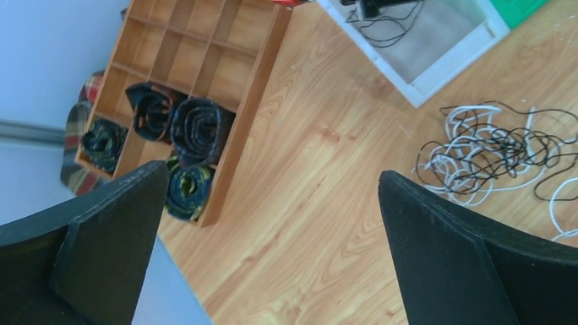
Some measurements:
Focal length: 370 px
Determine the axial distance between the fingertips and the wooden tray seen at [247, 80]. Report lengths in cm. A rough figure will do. 33 centimeters or so.
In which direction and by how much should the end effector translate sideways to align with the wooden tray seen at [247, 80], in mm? 46 millimeters left to line up with the wooden tray seen at [247, 80].
